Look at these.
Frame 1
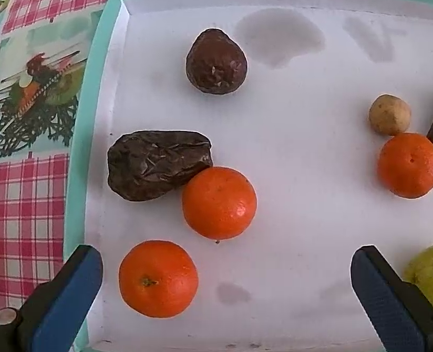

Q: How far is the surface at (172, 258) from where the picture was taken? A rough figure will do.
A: About 15 cm.
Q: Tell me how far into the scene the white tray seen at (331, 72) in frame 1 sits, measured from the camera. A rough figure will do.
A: About 19 cm.
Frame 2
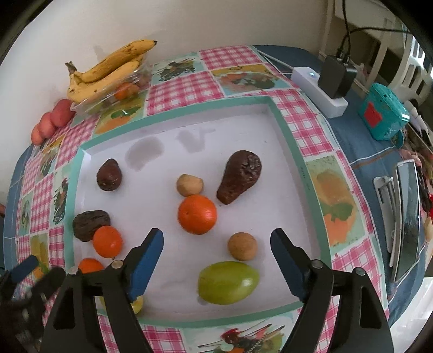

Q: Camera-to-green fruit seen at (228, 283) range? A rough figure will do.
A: About 11 cm.
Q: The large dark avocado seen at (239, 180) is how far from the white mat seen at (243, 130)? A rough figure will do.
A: About 8 cm.
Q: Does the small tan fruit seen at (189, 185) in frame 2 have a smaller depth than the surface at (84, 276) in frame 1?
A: No.
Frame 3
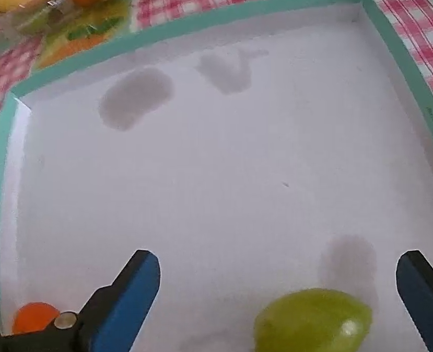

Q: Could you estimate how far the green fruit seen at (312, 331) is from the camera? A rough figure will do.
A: About 11 cm.
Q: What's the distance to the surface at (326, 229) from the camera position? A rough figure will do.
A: About 16 cm.
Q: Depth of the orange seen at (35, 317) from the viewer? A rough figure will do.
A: About 15 cm.
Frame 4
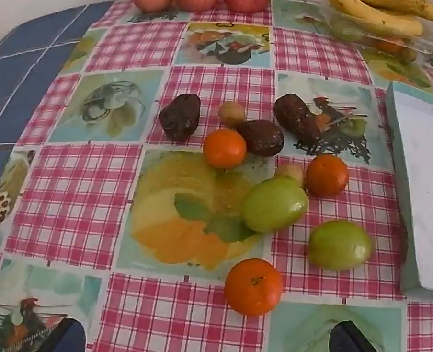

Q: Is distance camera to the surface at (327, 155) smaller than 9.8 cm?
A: No.
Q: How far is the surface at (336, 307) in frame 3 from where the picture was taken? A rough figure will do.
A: About 11 cm.
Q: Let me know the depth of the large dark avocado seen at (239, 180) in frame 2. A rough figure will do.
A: About 15 cm.
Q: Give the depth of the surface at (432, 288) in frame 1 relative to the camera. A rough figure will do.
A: About 13 cm.
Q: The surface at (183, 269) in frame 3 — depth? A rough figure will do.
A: About 17 cm.
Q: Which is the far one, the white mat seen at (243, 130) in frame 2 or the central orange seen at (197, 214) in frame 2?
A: The white mat.
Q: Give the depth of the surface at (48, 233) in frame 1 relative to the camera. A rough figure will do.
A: About 18 cm.
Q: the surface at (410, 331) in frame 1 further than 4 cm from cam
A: Yes.
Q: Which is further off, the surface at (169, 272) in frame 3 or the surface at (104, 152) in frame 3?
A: The surface at (104, 152) in frame 3.
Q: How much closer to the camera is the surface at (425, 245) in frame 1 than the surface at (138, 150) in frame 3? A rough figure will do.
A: 4 cm.
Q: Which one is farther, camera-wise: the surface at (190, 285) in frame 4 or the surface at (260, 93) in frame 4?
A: The surface at (260, 93) in frame 4.
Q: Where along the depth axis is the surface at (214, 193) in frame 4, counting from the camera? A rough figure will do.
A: About 25 cm.
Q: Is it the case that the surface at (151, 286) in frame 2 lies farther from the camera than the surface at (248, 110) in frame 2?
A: No.
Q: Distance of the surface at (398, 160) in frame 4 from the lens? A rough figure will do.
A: About 24 cm.
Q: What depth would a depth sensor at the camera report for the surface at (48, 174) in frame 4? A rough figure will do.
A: About 27 cm.
